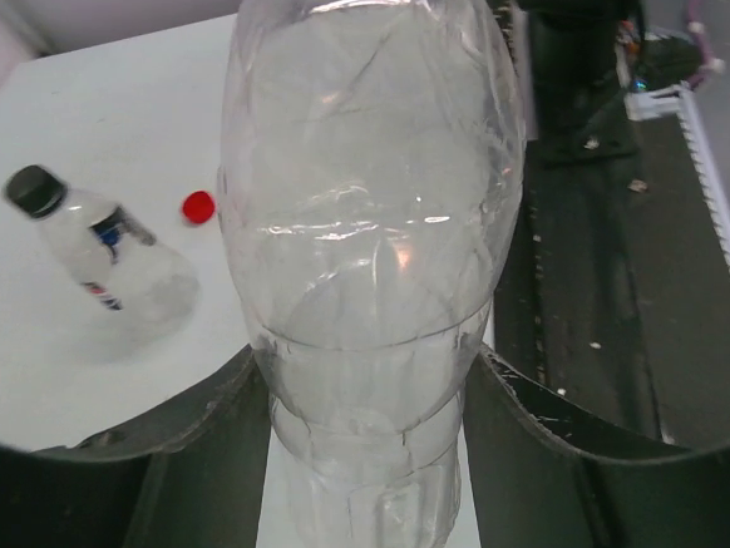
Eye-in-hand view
[request] Hey, which is nearer the camera, the point at 686,73 or the point at 414,162?
[reply] The point at 414,162.
[request] Distance of the point at 600,148 from camera < 90 cm?
[reply] Yes.
[request] Range to the point at 69,82? A rough figure will do.
[reply] Approximately 69 cm.
[request] how far between the point at 69,82 and the point at 378,519
A rough figure will do.
[reply] Approximately 77 cm.
[request] Distance of the point at 203,472 from the lens? A rough figure will do.
[reply] Approximately 8 cm.
